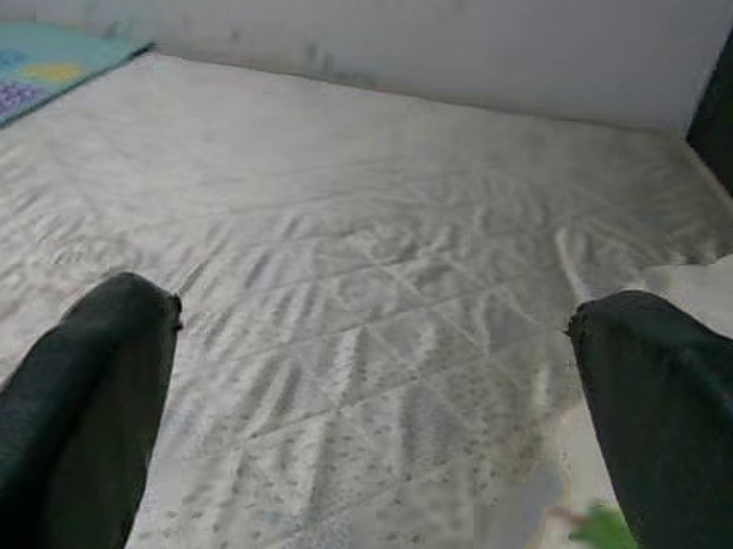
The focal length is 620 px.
Q1. Tell me if the spot at pixel (x=732, y=267) is beyond 400 mm from the camera.
A1. Yes.

Q2. From where the camera is, is the spot at pixel (x=492, y=492) the more distant one compared to the spot at pixel (x=724, y=442)?
A2. Yes.

Q3. Any idea how far the spot at pixel (x=732, y=267) is from the spot at pixel (x=413, y=299)? Measure in mm.
A3. Approximately 307 mm.

Q4. Which is at a greater distance from the camera, the spot at pixel (x=328, y=378) or the spot at pixel (x=413, y=299)?
A4. The spot at pixel (x=413, y=299).

Q5. How far into the scene is the spot at pixel (x=211, y=348), counting from the camera? Measure in mm.
A5. Approximately 595 mm.

Q6. Estimate the camera's range to the spot at pixel (x=273, y=398). Measure in mm.
A6. Approximately 550 mm.

